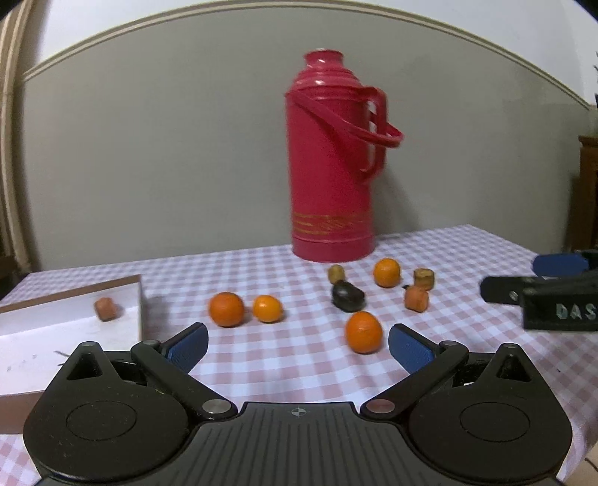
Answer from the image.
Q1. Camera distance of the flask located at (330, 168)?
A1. 41.3 centimeters

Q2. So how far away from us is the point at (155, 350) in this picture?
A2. 8.8 centimeters

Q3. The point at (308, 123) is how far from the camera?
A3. 39.4 centimeters

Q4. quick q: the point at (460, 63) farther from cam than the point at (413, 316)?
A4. yes

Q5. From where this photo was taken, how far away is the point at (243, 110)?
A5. 49.8 centimeters

